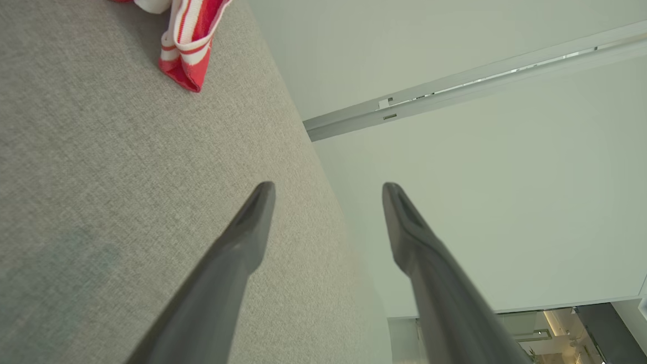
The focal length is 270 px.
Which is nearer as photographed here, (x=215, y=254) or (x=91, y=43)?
(x=215, y=254)

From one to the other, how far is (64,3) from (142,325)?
6.80 inches

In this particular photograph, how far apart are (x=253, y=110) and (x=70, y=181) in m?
0.181

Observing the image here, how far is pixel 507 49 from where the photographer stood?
581mm

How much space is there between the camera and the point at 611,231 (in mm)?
787

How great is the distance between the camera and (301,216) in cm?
33.9

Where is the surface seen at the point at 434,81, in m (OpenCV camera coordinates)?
(0.266, -0.242, 0.643)

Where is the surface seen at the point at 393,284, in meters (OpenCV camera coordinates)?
(0.287, 0.421, 1.121)

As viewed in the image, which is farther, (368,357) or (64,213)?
(368,357)

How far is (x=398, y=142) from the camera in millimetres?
757

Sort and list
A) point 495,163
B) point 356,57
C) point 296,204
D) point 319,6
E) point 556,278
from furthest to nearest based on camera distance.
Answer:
point 556,278 > point 495,163 > point 356,57 > point 319,6 > point 296,204

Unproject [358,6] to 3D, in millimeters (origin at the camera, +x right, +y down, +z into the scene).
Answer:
(77, -380, 570)

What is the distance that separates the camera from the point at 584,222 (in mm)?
787

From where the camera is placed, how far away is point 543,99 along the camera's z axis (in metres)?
0.633

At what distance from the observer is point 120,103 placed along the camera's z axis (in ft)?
0.481

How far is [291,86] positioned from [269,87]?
38.8 centimetres

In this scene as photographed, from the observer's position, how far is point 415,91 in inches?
26.16

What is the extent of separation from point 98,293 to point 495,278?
3.814ft

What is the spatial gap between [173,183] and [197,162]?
0.087 feet

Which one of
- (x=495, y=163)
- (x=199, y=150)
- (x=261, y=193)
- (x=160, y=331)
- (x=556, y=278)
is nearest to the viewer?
(x=160, y=331)

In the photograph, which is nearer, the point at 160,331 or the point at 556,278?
the point at 160,331

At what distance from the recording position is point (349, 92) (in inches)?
27.07

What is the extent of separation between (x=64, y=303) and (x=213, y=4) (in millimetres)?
182
